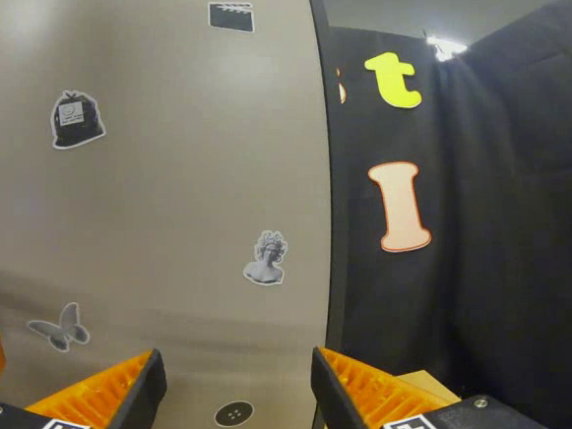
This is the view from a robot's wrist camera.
Seen from the camera, the surface at (184, 214) lies at a depth of 0.220 metres.
Seen from the camera, the surface at (357, 338) lies at a depth of 0.800 metres.
Seen from the camera, the surface at (333, 329) lies at a depth of 0.287 metres.
Seen from the camera, the surface at (420, 365) lies at a depth of 0.823 metres.
Seen from the camera, the surface at (394, 55) lies at a depth of 1.030 metres.
